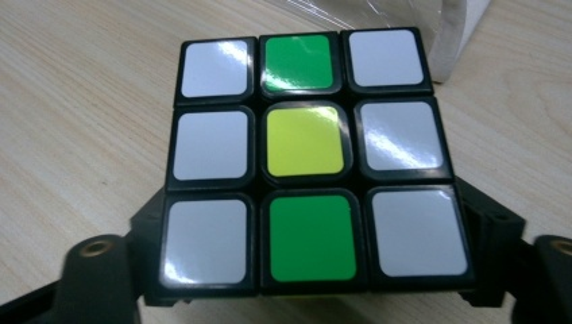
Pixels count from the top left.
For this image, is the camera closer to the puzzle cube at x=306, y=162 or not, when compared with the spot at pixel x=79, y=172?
yes
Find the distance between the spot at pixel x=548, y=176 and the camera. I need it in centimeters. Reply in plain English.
The spot at pixel x=548, y=176 is at a depth of 11.1 cm.
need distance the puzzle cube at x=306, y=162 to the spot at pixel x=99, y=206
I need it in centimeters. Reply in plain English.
The Euclidean distance from the puzzle cube at x=306, y=162 to the spot at pixel x=99, y=206 measures 10.0 cm.
